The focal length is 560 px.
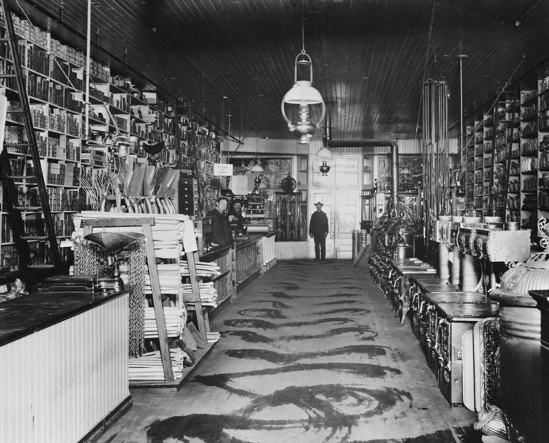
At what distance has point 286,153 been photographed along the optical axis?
16.7 meters

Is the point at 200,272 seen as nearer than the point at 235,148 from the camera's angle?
Yes

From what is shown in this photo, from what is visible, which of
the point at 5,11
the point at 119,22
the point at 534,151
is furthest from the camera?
the point at 534,151

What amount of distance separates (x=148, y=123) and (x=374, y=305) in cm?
517

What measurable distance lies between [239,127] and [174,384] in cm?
1093

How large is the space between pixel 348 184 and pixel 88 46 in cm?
1237

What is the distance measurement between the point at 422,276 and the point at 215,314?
2698 millimetres

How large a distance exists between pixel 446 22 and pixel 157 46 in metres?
3.74

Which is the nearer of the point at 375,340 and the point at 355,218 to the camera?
the point at 375,340

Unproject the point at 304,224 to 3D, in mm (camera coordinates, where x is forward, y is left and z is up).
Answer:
(16991, -938, -98)

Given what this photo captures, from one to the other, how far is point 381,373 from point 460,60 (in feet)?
17.0

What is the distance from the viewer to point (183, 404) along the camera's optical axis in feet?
12.9

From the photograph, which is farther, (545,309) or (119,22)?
(119,22)

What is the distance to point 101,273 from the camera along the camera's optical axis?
13.4 feet

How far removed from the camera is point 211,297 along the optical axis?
5519 millimetres

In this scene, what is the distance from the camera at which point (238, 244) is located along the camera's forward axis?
9.57 metres

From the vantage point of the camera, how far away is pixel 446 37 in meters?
6.87

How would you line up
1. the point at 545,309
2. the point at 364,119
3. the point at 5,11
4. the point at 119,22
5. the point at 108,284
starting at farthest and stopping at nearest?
the point at 364,119
the point at 119,22
the point at 5,11
the point at 108,284
the point at 545,309

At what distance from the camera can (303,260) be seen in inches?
605

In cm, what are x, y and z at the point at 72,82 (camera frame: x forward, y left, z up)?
(741, 264, 183)

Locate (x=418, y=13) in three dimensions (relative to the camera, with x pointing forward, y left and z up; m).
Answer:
(6.03, -1.58, 2.30)

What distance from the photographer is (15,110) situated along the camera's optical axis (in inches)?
236

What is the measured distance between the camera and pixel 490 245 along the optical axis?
12.5 ft
